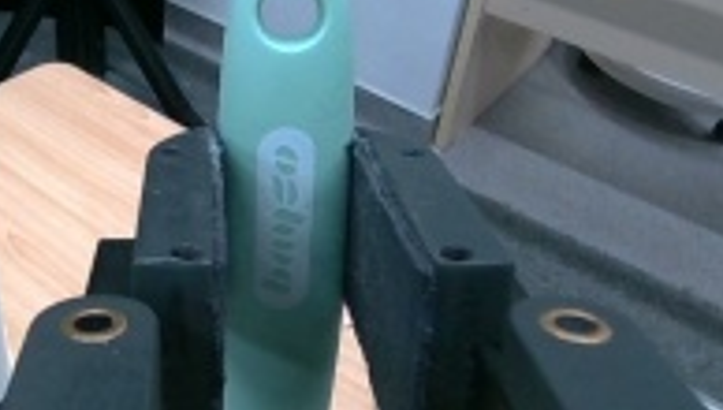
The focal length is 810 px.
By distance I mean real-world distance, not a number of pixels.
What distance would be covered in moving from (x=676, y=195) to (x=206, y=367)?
1803mm

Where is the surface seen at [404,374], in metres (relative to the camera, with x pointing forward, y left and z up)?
(0.086, -0.004, -0.017)

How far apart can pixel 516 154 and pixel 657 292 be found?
0.409m

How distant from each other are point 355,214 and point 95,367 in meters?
0.048

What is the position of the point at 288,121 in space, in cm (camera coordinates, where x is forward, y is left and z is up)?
(10.0, 0.9, 1.0)

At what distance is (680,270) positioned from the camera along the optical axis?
1596 millimetres

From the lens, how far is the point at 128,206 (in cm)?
58.1

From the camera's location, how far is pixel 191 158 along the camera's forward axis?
3.82 inches

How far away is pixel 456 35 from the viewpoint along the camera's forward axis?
1.591 meters

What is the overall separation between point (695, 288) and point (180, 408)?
1.600 meters

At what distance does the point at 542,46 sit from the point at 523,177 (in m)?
0.468

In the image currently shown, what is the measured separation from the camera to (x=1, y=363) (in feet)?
0.710

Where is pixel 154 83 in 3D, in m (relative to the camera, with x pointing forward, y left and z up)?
(1.568, 0.413, 0.241)

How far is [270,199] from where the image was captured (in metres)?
0.106

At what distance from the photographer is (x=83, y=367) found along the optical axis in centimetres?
6.2

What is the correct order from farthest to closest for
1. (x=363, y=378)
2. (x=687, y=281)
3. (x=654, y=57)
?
(x=687, y=281), (x=654, y=57), (x=363, y=378)

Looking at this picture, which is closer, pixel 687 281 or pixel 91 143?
pixel 91 143

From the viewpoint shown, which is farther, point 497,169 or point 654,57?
point 497,169

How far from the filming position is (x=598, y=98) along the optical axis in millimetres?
2024

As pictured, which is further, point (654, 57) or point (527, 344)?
point (654, 57)

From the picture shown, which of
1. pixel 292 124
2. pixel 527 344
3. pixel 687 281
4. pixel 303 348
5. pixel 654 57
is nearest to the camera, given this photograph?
pixel 527 344

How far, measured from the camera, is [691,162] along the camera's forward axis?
1869 millimetres

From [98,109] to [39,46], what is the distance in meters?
1.362
